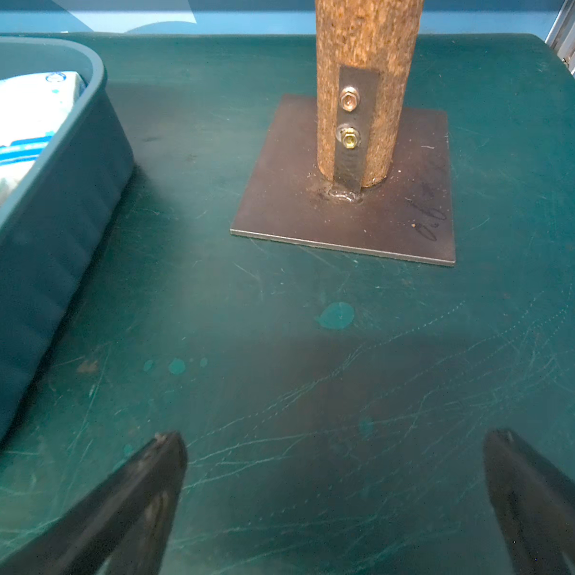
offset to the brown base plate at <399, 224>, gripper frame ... right: 4.7 cm / up: 1.7 cm / forward: 14.6 cm
